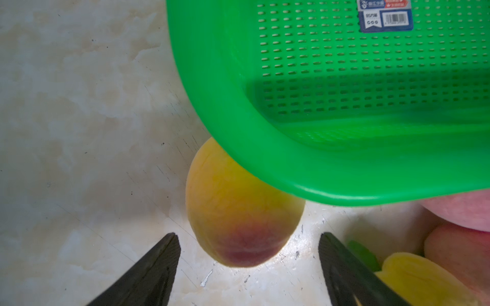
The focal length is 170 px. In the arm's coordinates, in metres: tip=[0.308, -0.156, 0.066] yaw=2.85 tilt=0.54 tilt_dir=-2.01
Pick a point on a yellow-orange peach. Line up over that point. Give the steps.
Yellow-orange peach: pixel (238, 212)
Spot straight below the gripper: (246, 244)
Offset right in the picture ~ -0.005 m
Offset up in the picture ~ 0.021 m
Picture right, in the arm's axes = (cos(yaw), sin(yaw)) = (cos(2.85), sin(2.85)) = (-0.958, 0.287)
Picture up, in the arm's axes = (-sin(yaw), cos(yaw)) = (-0.287, -0.958)
Move = offset right * picture right + offset up * picture up = -0.005 * (-0.958, 0.287) + 0.021 * (-0.287, -0.958) = (-0.001, -0.022) m
Target = tip + move = (0.308, -0.156) + (-0.001, -0.022) = (0.307, -0.178) m
Distance to move = sqrt((-0.001)**2 + (-0.022)**2) = 0.022 m
Lined up to begin with (within 0.02 m)? 0.022 >= 0.02, so no
